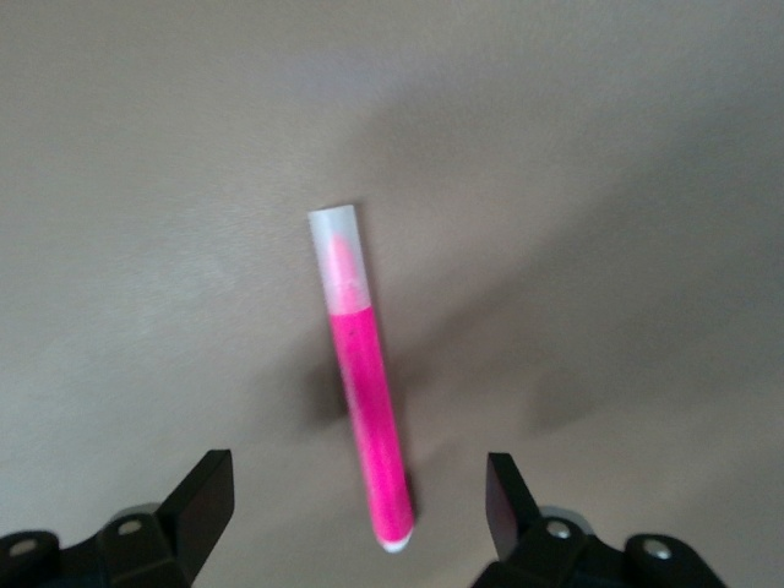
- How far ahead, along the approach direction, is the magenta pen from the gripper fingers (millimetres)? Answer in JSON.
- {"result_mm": 8}
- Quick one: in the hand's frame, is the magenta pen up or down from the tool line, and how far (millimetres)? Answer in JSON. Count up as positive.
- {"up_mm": 24}
